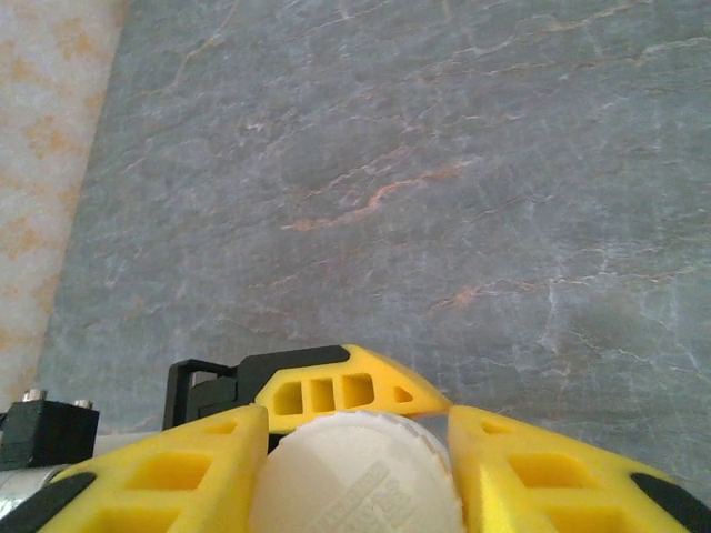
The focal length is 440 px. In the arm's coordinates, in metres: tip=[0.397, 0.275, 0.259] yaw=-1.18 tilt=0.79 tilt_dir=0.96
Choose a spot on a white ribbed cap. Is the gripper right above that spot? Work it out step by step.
White ribbed cap: at (361, 471)
Where the gripper would land: (361, 426)
Offset right in the image ≈ 0.006 m
Offset up in the image ≈ -0.006 m
Image right, in the arm's axes = (cos(yaw), sin(yaw)) = (cos(-1.18), sin(-1.18)) = (0.381, -0.925)
Image up, in the arm's axes = (-sin(yaw), cos(yaw)) = (0.925, 0.381)
Move = offset right × image right + offset up × image up = 0.006 × (0.381, -0.925) + (-0.006) × (0.925, 0.381) = (-0.003, -0.008) m
Goal = tip + move = (0.397, 0.275) + (-0.003, -0.008) = (0.394, 0.267) m
Length of the move = √((-0.003)² + (-0.008)²) = 0.009 m
Lined up (within 0.02 m)? 0.009 < 0.02, so yes
